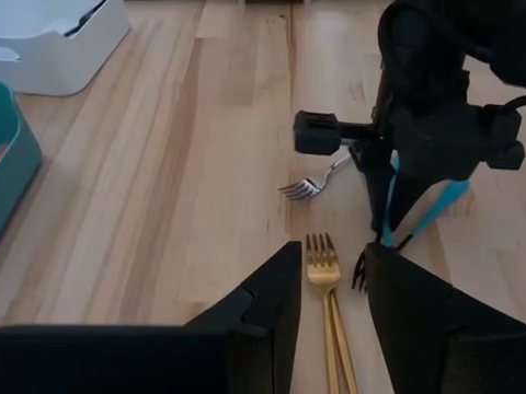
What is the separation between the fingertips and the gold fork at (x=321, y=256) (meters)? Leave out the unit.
0.191
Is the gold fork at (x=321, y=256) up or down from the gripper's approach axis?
down
